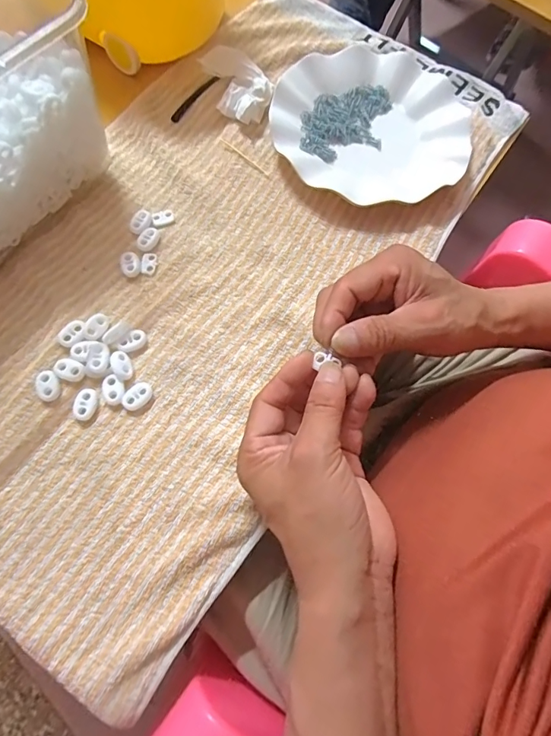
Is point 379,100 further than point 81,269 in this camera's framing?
Yes

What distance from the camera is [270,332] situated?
0.346 meters

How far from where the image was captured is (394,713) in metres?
0.239

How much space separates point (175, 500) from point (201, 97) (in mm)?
365

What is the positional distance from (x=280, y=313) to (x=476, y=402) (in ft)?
0.508

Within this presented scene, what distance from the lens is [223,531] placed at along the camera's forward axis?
30.4 centimetres

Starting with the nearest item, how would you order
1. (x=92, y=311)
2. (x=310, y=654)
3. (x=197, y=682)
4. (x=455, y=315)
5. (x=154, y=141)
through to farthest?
(x=310, y=654)
(x=455, y=315)
(x=197, y=682)
(x=92, y=311)
(x=154, y=141)

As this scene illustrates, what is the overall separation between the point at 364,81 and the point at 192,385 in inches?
13.54

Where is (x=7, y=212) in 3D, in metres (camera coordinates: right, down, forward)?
(-0.195, -0.114, 0.314)

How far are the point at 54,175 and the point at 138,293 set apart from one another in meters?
0.108

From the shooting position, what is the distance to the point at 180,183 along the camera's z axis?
14.90 inches

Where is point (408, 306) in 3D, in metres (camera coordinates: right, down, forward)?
(0.085, -0.041, 0.277)

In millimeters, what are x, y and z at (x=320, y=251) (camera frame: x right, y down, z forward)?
(38, -102, 369)

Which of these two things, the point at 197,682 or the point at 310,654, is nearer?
the point at 310,654

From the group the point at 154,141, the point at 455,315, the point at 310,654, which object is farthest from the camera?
the point at 154,141

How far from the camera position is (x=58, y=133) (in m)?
0.301

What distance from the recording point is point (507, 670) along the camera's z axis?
8.06 inches

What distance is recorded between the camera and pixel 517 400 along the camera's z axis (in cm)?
28.3

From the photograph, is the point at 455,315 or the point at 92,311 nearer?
the point at 455,315

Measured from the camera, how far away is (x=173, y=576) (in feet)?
0.976

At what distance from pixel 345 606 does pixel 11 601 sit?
21.1cm

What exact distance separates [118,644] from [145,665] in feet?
0.068

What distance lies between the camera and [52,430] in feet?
1.056
